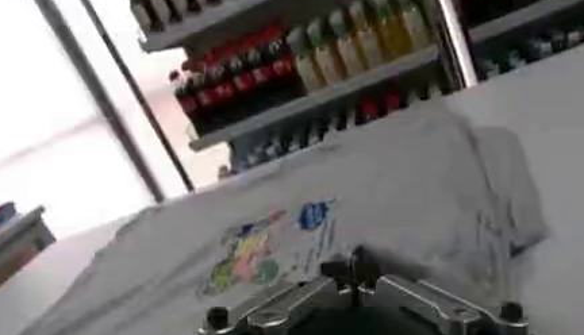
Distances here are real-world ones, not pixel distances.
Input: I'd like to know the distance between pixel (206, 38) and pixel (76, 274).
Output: 1290 millimetres.
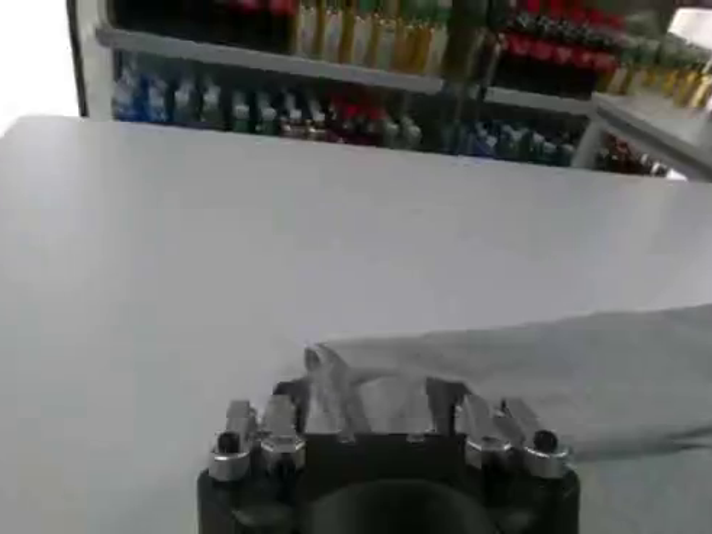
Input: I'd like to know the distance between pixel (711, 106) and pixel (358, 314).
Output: 1828 millimetres.
